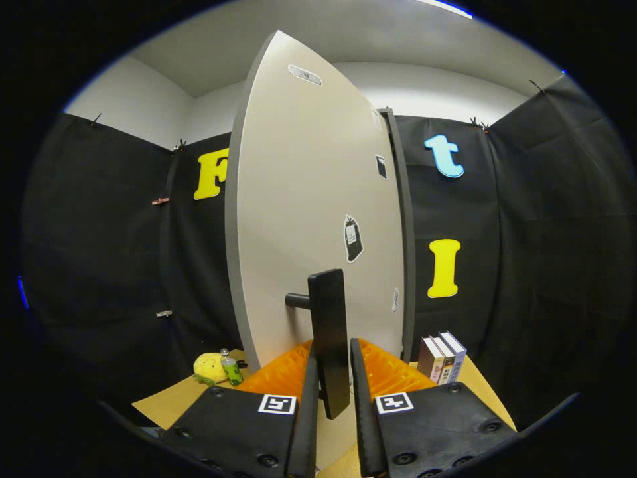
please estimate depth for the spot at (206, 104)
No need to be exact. 114 cm
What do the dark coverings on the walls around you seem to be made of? Black fabric.
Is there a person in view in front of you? No, nobody is visible.
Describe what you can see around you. A pale door-like panel with a black handle and several stickers stands in front of my gripper. Behind it, black cloth covers the walls, with large yellow and blue letters attached. On the left are a yellow plush-looking object and a green bottle, and on the right is a small group of upright books.
